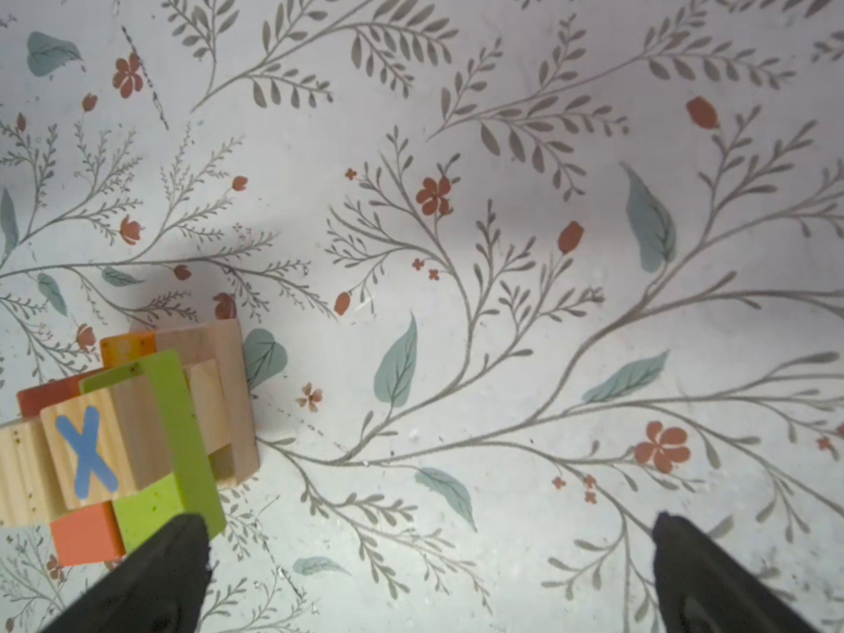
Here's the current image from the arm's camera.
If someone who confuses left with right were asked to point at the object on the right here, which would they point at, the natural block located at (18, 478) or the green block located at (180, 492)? the natural block
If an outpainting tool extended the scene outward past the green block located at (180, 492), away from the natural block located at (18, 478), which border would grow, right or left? right
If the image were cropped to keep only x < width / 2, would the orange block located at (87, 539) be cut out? no
